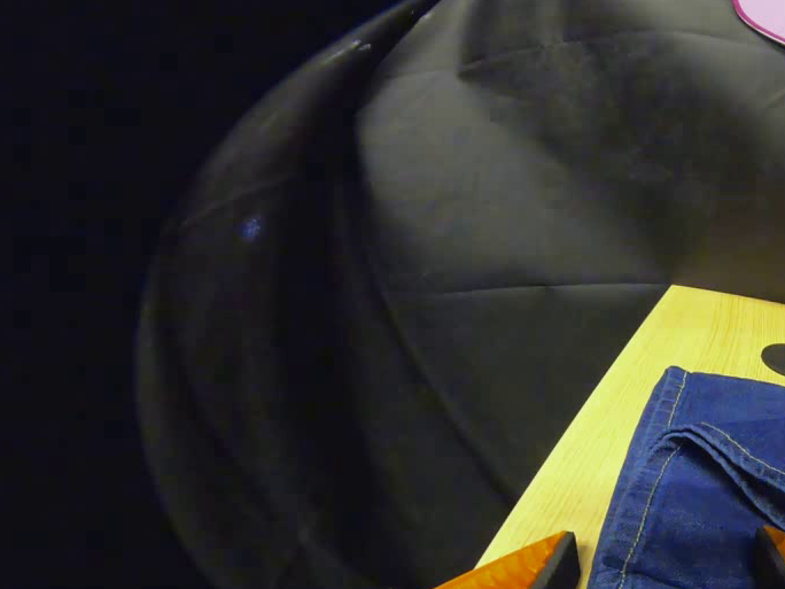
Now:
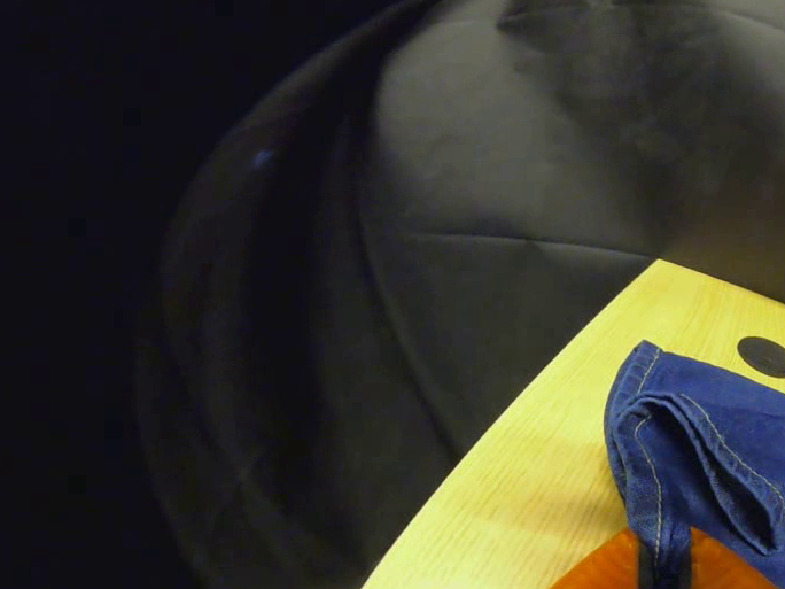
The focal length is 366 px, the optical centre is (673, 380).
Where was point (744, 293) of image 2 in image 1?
[759, 303]
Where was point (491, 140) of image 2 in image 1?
[489, 196]
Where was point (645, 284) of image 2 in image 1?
[665, 310]
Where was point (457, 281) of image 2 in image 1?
[485, 331]
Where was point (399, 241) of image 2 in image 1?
[425, 299]
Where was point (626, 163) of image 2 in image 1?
[617, 198]
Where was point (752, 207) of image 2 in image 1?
[746, 219]
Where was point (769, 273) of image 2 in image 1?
[780, 282]
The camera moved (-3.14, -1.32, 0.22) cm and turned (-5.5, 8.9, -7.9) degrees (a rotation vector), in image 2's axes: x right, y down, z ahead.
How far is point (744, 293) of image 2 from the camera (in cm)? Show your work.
In image 1: (759, 303)
Lens distortion: too large to triangulate
Depth ≈ 43.0 cm
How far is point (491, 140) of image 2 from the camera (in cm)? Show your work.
In image 1: (489, 196)
Lens distortion: too large to triangulate
Depth ≈ 27.9 cm
